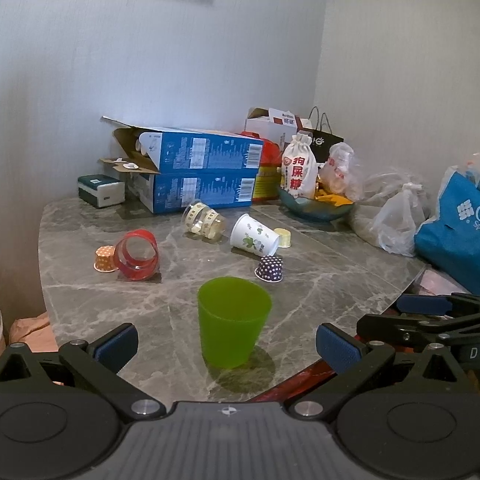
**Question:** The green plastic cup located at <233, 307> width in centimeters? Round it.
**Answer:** 6 centimeters.

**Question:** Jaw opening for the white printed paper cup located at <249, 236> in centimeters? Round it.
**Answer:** 6 centimeters.

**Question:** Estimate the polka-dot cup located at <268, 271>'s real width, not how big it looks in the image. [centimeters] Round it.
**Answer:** 4 centimeters.

